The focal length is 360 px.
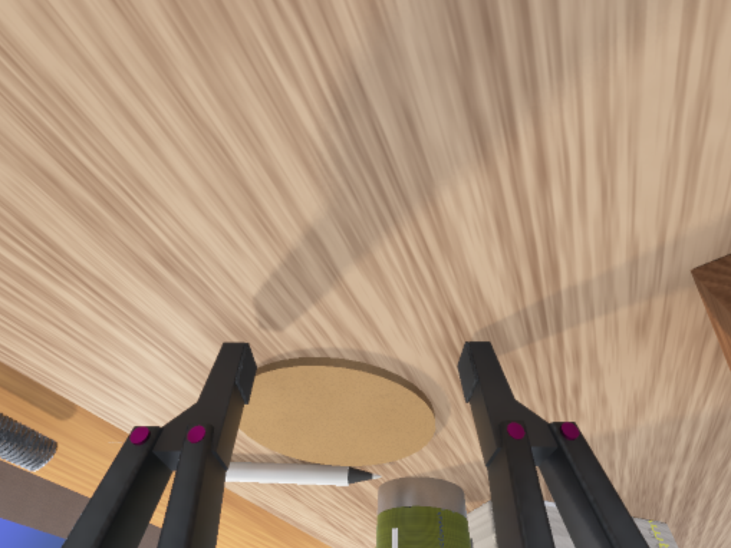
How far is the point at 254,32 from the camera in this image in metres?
0.069

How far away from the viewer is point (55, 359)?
0.496 feet

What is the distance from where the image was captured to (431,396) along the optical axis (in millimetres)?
151

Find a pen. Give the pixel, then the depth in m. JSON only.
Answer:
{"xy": [296, 474], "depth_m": 0.201}

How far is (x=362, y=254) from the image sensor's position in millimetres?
103

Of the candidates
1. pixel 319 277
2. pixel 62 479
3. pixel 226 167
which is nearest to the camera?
pixel 226 167

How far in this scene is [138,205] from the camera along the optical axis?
0.097 meters

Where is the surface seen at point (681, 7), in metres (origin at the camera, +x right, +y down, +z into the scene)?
(0.055, -0.047, 0.063)

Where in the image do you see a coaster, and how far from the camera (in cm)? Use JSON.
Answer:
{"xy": [336, 412], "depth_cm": 15.7}

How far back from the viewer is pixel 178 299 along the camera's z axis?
12.1 centimetres

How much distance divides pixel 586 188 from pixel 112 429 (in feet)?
0.819

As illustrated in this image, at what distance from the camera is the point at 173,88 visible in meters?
0.077

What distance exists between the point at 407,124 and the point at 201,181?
0.174ft

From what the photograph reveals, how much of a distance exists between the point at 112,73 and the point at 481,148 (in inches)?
3.19

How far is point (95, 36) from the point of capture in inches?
2.82

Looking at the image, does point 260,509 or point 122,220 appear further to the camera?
point 260,509

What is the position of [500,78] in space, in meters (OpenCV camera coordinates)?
(0.027, -0.039, 0.072)

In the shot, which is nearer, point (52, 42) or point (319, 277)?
point (52, 42)

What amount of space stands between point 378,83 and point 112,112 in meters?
0.060
